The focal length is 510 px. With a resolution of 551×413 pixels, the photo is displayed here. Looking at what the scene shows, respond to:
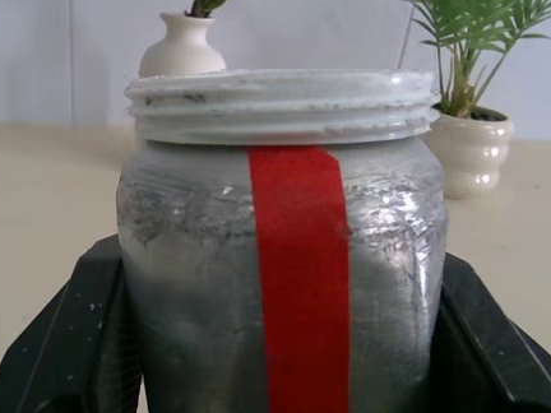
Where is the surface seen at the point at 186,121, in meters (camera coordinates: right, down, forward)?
(-0.011, -0.010, 0.061)

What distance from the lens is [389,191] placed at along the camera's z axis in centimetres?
6.2

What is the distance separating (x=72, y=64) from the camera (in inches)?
20.89

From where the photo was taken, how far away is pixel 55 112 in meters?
0.545

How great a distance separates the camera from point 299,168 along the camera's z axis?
2.39 inches

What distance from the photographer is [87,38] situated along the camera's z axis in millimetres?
524

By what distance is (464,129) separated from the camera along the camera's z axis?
1.485ft

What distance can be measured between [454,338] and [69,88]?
0.555m

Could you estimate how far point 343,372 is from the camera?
0.203 ft

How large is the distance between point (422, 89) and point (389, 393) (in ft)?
0.128

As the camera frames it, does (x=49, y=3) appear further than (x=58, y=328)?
Yes

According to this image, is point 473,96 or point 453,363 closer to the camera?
point 453,363

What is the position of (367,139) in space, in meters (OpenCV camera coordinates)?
(0.011, -0.008, 0.064)

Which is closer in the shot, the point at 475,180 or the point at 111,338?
the point at 111,338

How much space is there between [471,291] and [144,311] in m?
0.046

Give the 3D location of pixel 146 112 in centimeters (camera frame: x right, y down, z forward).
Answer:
(-1.7, -1.2, 6.3)

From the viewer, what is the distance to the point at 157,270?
0.208 ft

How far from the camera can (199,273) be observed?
60mm

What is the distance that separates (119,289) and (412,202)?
0.135 feet
